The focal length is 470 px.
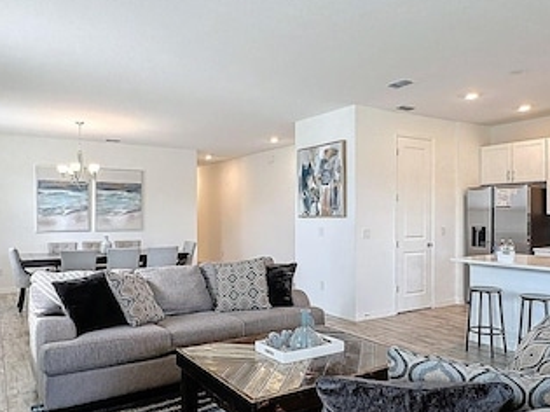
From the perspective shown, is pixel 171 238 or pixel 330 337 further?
pixel 171 238

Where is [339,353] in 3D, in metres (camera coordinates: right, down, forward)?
(0.38, 0.86, 2.73)

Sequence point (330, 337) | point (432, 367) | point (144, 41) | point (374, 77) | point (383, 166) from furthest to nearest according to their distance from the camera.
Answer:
point (383, 166), point (374, 77), point (144, 41), point (330, 337), point (432, 367)

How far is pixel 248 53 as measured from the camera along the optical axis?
379 centimetres

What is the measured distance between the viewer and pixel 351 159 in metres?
5.70

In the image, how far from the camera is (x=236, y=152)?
31.6 ft

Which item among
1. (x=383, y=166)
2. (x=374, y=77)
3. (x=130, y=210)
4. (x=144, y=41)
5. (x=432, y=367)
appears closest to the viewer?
(x=432, y=367)

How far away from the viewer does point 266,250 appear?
9.27 metres

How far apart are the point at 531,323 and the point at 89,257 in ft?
16.3

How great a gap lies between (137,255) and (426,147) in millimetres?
4110

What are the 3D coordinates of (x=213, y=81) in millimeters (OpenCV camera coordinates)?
(-596, -1212, 4580)

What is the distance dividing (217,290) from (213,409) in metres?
1.11

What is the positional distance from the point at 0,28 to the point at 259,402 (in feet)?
10.1

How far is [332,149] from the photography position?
598cm

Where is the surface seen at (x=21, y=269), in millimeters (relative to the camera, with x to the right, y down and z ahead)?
(-3211, 812, 5930)

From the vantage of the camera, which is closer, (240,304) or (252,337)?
(252,337)

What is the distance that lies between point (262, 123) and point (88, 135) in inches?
119

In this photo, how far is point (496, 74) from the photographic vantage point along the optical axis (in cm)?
437

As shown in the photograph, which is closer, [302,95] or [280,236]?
[302,95]

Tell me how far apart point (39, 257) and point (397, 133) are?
16.5 feet

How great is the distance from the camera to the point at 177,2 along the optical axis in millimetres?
2871

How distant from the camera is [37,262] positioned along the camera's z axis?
6177mm

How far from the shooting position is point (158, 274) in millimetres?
3978
